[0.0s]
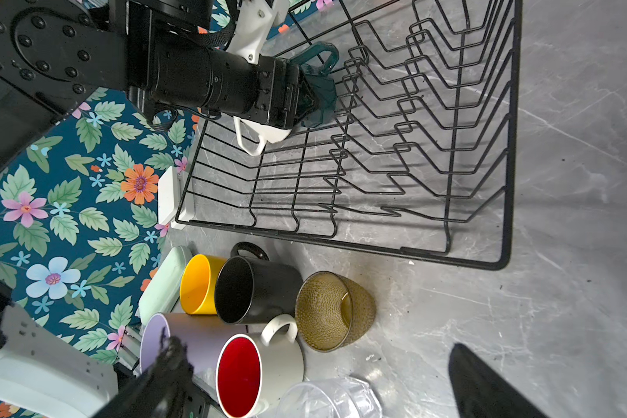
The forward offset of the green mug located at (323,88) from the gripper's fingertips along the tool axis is thirty-three centimetres.
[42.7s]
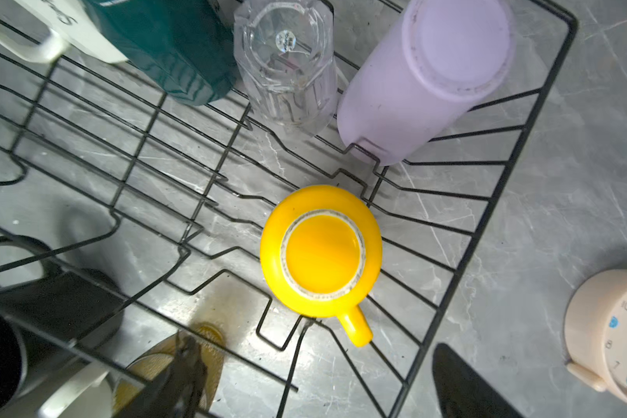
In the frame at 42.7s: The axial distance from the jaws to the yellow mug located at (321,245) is seven centimetres.
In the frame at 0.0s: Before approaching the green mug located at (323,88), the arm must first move two centimetres to the right and six centimetres up.
